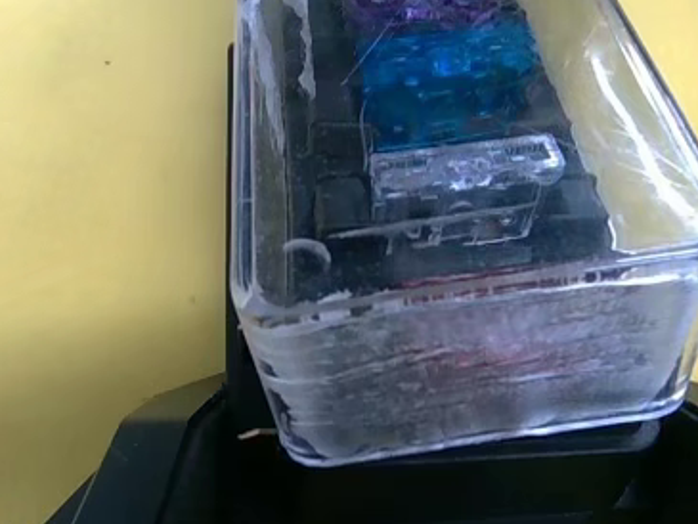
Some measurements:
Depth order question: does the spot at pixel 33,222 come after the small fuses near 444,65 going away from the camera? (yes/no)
yes
